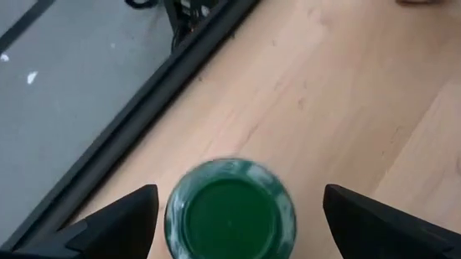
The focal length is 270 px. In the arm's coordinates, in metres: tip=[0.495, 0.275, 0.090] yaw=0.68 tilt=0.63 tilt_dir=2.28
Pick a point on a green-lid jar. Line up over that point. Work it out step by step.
Green-lid jar: pixel (230, 222)
Spot straight below the gripper: (240, 201)
Error right in the picture: about -0.005 m
Error up in the picture: about -0.009 m
Picture right, in the arm's axes = (cos(yaw), sin(yaw)) = (cos(0.68), sin(0.68)) = (0.778, 0.629)
Picture up, in the arm's axes = (-sin(yaw), cos(yaw)) = (-0.629, 0.778)
Move = error right * picture right + error up * picture up = -0.005 * (0.778, 0.629) + (-0.009) * (-0.629, 0.778) = (0.002, -0.010) m
Goal = tip + move = (0.495, 0.275) + (0.002, -0.010) = (0.497, 0.265) m
Distance to move = sqrt(0.002^2 + (-0.010)^2) = 0.010 m
Lined up already (within 0.02 m)? 0.010 < 0.02, so yes
